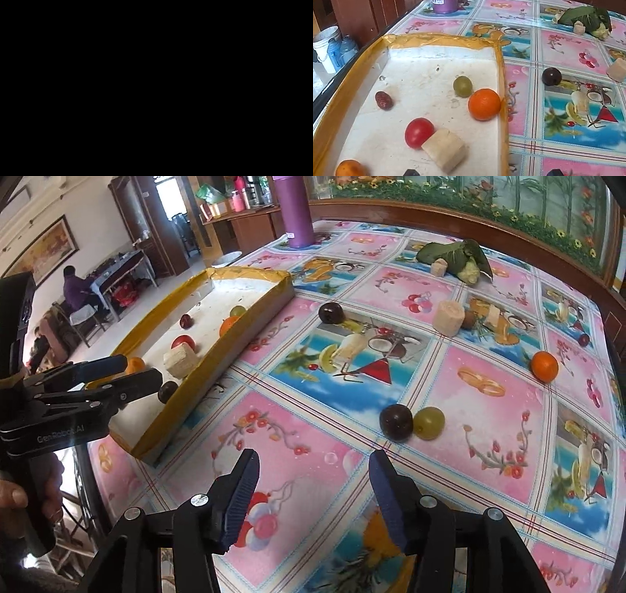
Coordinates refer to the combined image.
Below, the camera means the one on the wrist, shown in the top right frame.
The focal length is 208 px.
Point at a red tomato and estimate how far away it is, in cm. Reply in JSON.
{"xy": [419, 133], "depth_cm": 19.2}
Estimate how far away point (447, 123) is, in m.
0.23
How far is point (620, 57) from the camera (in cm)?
35.0
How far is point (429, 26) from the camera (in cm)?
39.6
